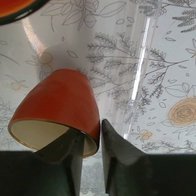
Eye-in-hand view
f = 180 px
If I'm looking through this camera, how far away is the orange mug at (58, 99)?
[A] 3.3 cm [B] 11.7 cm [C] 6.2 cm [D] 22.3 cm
B

